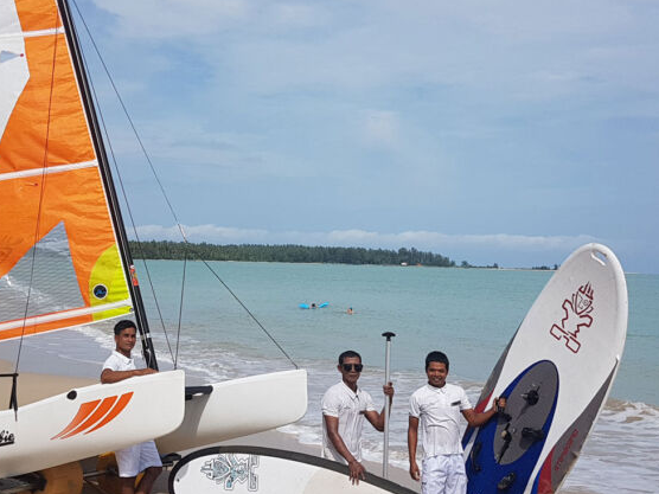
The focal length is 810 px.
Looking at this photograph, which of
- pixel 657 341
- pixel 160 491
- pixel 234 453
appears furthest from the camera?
pixel 657 341

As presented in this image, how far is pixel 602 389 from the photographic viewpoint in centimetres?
442

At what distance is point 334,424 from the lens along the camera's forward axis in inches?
174

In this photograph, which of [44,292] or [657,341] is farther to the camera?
[657,341]

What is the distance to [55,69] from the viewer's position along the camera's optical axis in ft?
17.2

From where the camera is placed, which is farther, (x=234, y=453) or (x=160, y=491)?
(x=160, y=491)

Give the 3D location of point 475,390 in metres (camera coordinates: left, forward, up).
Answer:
(-2.27, 12.99, -2.24)

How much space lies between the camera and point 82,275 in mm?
5313

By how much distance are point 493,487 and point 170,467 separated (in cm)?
239

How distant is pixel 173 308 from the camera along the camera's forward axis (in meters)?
29.9

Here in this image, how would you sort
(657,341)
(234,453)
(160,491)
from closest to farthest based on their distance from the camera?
(234,453) < (160,491) < (657,341)

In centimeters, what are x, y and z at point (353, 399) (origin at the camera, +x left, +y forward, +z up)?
(-13, 452, -84)

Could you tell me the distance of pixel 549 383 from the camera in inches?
190

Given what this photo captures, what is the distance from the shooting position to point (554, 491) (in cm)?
442

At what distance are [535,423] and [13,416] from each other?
9.75 ft

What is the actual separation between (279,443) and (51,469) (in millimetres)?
3162

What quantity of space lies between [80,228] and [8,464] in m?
1.53

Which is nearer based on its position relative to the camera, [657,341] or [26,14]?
[26,14]

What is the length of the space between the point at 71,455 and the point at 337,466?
4.95 feet

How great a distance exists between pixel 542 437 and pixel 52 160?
3.46m

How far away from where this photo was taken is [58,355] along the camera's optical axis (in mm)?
13157

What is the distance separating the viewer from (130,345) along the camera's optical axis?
4771mm

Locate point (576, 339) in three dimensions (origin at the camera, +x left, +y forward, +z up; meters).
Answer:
(-1.41, 4.79, -0.53)
